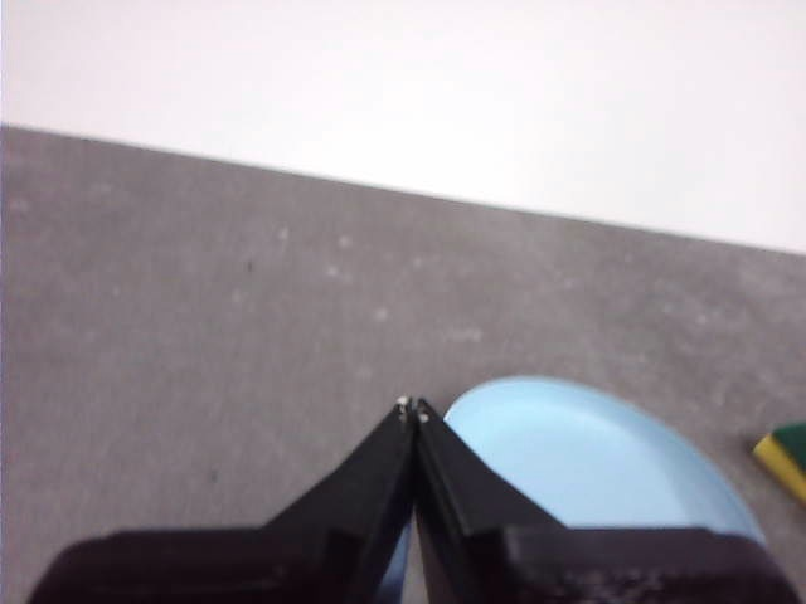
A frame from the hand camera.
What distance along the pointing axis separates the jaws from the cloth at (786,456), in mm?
about 246 mm
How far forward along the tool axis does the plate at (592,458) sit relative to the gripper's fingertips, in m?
about 0.218 m
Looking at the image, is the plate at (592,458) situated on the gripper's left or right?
right
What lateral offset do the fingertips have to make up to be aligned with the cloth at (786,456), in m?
0.279 m right
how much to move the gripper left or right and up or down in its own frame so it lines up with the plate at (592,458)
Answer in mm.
124 mm right, 167 mm down
